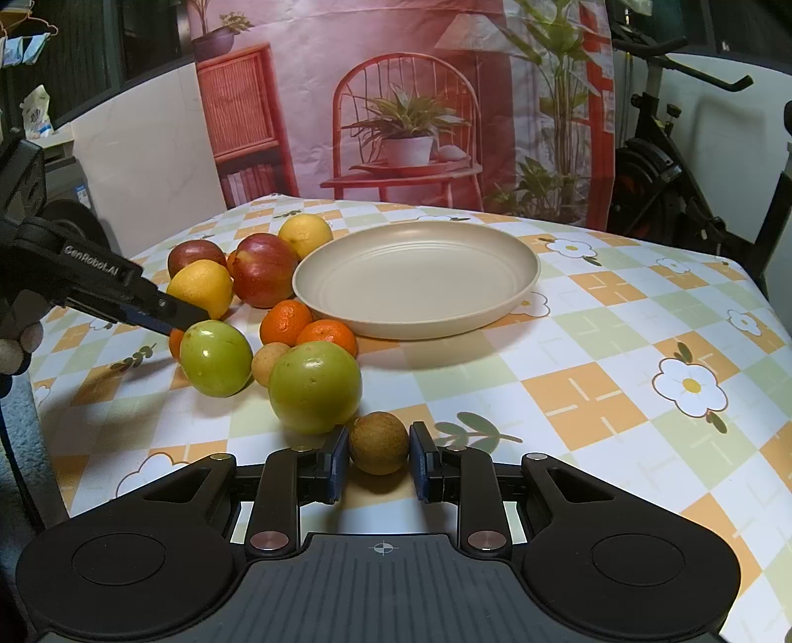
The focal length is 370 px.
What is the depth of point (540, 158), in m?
0.95
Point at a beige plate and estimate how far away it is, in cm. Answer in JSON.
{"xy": [515, 267], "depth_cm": 29.1}
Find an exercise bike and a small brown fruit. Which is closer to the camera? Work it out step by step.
Exercise bike: pixel (659, 178), depth ≈ 82.4 cm
Small brown fruit: pixel (379, 443), depth ≈ 13.0 cm
Comparison: 13.0 < 82.4
Answer: small brown fruit
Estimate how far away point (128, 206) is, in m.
1.11
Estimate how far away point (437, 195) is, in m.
1.00
